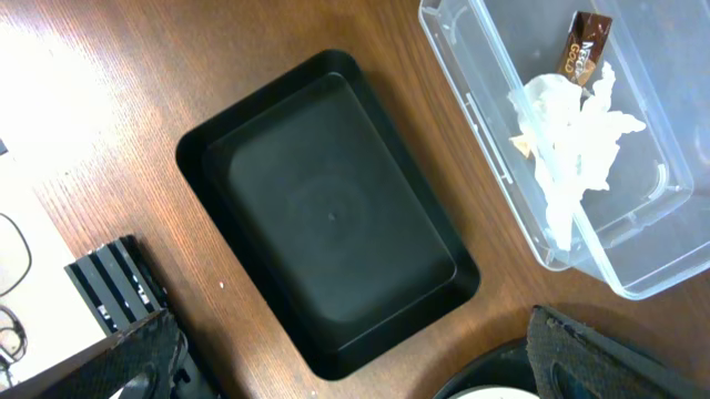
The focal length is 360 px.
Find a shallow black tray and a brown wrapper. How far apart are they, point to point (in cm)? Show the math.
Shallow black tray: pixel (302, 173), depth ≈ 36.3 cm
Brown wrapper: pixel (590, 27), depth ≈ 35.5 cm
Difference across the image ≈ 32.2 cm
Depth difference = 36.3 - 35.5 = 0.8 cm
Straight-line distance = √(difference across the image² + depth difference²) = √(32.2² + 0.8²) = 32.2 cm
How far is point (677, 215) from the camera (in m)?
0.37
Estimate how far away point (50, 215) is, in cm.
34.8
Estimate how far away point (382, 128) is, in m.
0.36
